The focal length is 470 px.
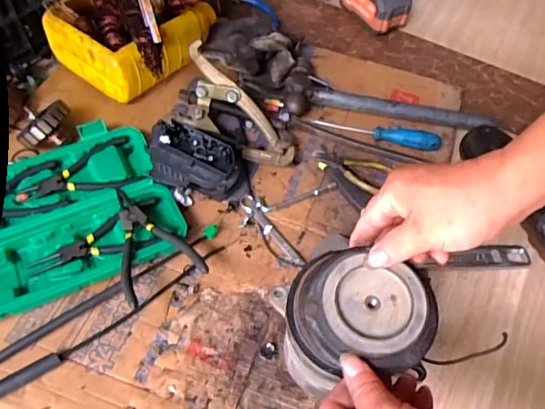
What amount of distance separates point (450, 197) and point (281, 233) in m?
0.329

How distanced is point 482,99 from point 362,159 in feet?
0.911

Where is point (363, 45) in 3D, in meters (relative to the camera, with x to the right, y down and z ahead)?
(0.169, -0.296, 0.873)

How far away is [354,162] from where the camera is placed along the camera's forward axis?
0.683 metres

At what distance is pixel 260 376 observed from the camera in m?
0.533

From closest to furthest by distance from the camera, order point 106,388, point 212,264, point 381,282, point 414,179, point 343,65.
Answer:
point 414,179, point 381,282, point 106,388, point 212,264, point 343,65

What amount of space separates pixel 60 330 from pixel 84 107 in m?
0.347

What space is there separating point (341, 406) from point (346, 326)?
5.5 centimetres

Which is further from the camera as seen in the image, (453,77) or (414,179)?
(453,77)

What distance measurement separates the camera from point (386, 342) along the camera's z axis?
0.347 m

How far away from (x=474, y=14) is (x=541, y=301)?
2.023ft

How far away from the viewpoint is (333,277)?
37.3 cm

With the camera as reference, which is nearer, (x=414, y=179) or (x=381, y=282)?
(x=414, y=179)

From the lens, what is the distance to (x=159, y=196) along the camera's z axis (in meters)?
0.629

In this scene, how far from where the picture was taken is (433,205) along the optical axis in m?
0.322

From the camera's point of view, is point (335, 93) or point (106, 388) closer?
point (106, 388)

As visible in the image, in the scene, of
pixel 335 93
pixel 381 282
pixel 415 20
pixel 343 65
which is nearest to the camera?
pixel 381 282

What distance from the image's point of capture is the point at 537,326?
1.936 feet

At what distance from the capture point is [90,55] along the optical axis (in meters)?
0.683

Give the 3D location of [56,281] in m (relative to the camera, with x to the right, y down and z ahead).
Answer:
(-0.255, 0.091, 0.555)

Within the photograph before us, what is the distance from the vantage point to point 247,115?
679mm

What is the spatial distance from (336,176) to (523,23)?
0.612 metres

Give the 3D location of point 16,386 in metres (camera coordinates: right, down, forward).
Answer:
(-0.270, 0.192, 0.496)
